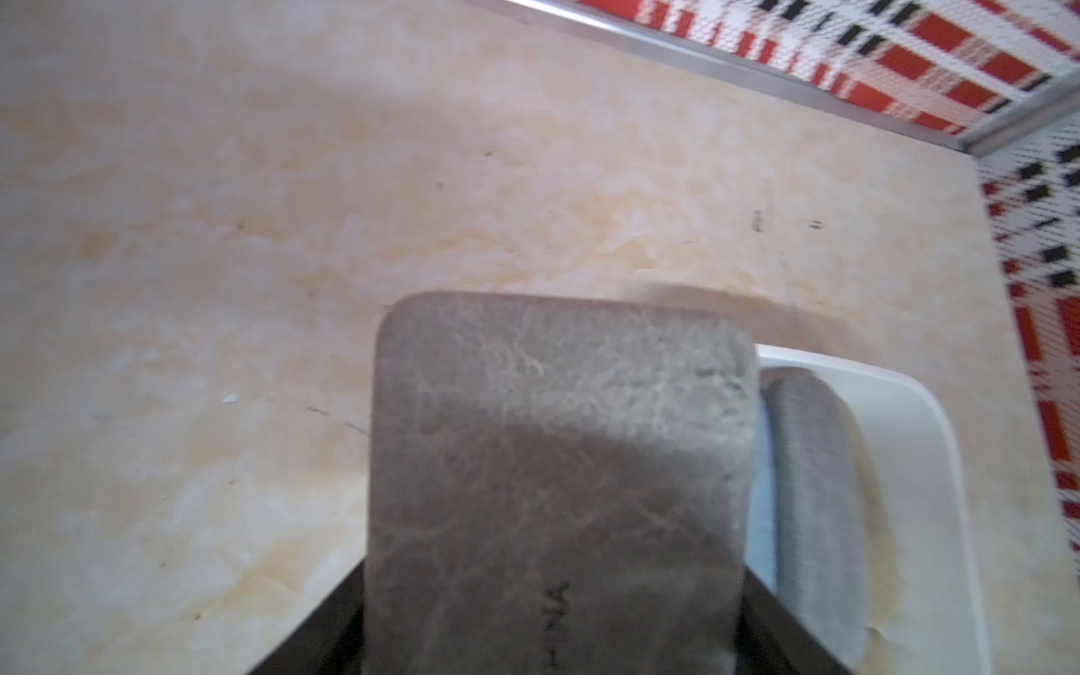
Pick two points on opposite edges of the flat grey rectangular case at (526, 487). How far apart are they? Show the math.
Physical size ≈ 6.1 cm
Edge pixels: (369, 481), (748, 496)
Size in pixels = √((748 - 369)² + (496 - 481)²) = 379 px
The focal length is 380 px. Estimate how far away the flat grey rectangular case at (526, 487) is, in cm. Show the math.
Depth = focal length · physical size / size in pixels = 380 · 6.1 / 379 = 6.1 cm
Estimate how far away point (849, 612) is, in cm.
22.5
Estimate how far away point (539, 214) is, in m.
0.300
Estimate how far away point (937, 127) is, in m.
0.497
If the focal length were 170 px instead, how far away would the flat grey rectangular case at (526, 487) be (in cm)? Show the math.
Depth = focal length · physical size / size in pixels = 170 · 6.1 / 379 = 2.7 cm
